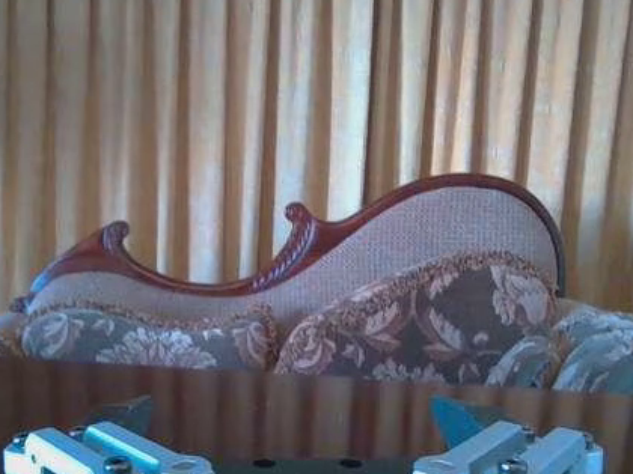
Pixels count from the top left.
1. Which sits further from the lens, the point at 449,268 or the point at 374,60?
point at 374,60
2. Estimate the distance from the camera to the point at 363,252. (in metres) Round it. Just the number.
1.8
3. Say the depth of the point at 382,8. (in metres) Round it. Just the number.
2.3
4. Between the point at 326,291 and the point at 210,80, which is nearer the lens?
point at 326,291
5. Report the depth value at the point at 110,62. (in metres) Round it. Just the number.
2.3
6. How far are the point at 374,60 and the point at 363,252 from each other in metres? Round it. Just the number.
0.9
